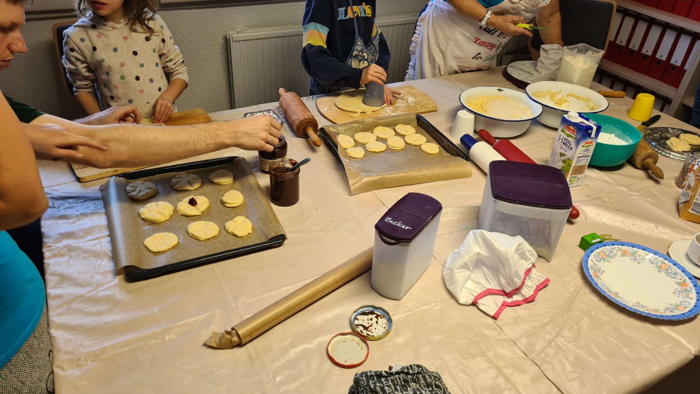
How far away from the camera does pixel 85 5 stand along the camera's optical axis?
6.02 feet

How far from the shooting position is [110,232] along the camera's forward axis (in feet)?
3.92

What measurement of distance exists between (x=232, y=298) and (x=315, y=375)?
29 centimetres

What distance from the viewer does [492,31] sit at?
2.30 m

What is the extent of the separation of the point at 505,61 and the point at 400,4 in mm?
1141

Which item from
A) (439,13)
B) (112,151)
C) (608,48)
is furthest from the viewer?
(608,48)

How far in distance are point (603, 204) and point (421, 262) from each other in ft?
2.54

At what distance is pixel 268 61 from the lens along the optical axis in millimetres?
3199

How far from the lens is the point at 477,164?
1639 millimetres

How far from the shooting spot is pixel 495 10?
2.26 meters

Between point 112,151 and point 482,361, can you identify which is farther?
point 112,151

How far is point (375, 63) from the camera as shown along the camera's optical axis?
225 cm

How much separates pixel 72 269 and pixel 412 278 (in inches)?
33.0

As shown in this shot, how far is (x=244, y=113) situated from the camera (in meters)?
1.87

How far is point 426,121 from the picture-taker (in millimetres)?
1794

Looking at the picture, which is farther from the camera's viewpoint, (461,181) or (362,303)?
(461,181)

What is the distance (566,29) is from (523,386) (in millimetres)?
2628

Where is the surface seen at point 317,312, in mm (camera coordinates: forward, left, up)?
(1055, 76, -271)

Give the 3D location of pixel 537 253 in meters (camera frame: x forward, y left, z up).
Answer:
(1.26, -0.52, -0.16)

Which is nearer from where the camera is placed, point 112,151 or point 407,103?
point 112,151

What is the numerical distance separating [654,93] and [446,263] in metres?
3.15

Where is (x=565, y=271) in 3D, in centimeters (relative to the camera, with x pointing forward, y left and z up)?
(122, -58, -20)

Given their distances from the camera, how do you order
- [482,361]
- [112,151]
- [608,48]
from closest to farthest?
[482,361]
[112,151]
[608,48]
